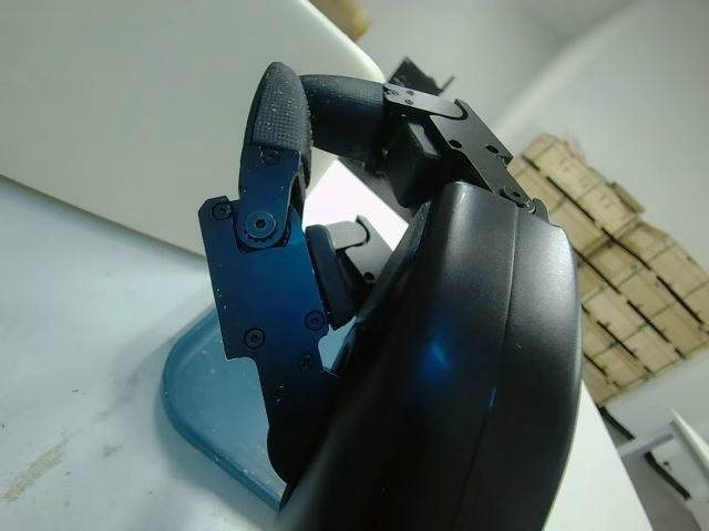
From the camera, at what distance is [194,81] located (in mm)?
166

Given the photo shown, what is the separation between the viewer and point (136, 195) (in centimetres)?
19.9

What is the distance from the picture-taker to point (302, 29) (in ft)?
0.526

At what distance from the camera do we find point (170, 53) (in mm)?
157

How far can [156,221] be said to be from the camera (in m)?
0.213

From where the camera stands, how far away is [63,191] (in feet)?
0.617

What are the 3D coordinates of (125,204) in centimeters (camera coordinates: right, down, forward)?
(-13.2, -3.5, 20.0)

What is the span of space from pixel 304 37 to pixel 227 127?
0.061 meters

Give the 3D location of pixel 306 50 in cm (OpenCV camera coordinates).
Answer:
(-2.0, -10.6, 16.6)

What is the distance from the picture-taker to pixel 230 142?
18.9cm

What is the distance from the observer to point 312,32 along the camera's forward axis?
16.2 cm

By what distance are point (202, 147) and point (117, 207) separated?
0.216 ft

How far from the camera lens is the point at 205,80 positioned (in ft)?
0.548

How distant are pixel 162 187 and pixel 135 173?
0.050 feet

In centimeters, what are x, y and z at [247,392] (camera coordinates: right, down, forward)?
(-5.5, 7.4, 18.8)
